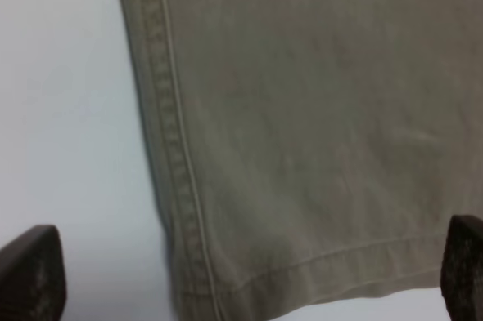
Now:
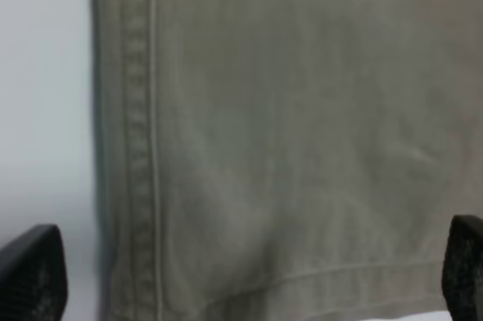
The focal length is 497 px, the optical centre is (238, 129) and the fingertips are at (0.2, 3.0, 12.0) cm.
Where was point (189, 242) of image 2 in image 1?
[227, 228]
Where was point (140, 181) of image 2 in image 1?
[182, 184]
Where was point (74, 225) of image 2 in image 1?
[140, 224]
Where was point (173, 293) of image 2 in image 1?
[220, 269]
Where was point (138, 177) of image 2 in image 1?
[180, 181]
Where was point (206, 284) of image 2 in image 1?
[247, 261]
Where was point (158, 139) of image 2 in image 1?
[190, 149]
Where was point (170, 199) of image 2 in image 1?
[206, 196]
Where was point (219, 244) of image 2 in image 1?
[252, 228]
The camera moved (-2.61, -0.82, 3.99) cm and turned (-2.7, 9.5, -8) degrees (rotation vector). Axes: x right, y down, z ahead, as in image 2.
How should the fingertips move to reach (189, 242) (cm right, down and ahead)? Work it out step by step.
In image 1: (227, 228)
Lens distortion: small
With the camera's turn undone = (227, 228) rotated by (2.7, -9.5, 8) degrees = (132, 197)
Disparity in x = 132 - 189 = -57 px
Pixels from centre = 132 - 238 = -106 px
Depth = (focal length * move right - pixels from centre * move ahead) / disparity = (497 * (-2.61) - (-106) * 3.99) / (-57) = (-1297.17 - (-422.94)) / (-57) = -874.23 / (-57) = 15.3 cm
Right of the camera = (x - centre x) * depth / focal length = (189 - 238) * 15.3 / 497 = -1.5 cm
Down from the camera = (y - centre y) * depth / focal length = (242 - 129) * 15.3 / 497 = 3.5 cm
From the fingertips = (right, down, depth) - fingertips = (-1.5, 3.5, 15.3) - (0.2, 3.0, 12.0) = (-1.7, 0.5, 3.3) cm
Between the fingers? no
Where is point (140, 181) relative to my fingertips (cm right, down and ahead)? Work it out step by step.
In image 1: (182, 184)
Lens distortion: small
With the camera's turn undone = (182, 184) rotated by (2.7, -9.5, 8) degrees = (91, 147)
Disparity in x = 91 - 140 = -49 px
Pixels from centre = 91 - 238 = -147 px
Depth = (focal length * move right - pixels from centre * move ahead) / disparity = (497 * (-2.61) - (-147) * 3.99) / (-49) = (-1297.17 - (-586.53)) / (-49) = -710.64 / (-49) = 14.5 cm
Right of the camera = (x - centre x) * depth / focal length = (140 - 238) * 14.5 / 497 = -2.9 cm
Down from the camera = (y - centre y) * depth / focal length = (181 - 129) * 14.5 / 497 = 1.5 cm
From the fingertips = (right, down, depth) - fingertips = (-2.9, 1.5, 14.5) - (0.2, 3.0, 12.0) = (-3.1, -1.5, 2.5) cm
Between the fingers? no
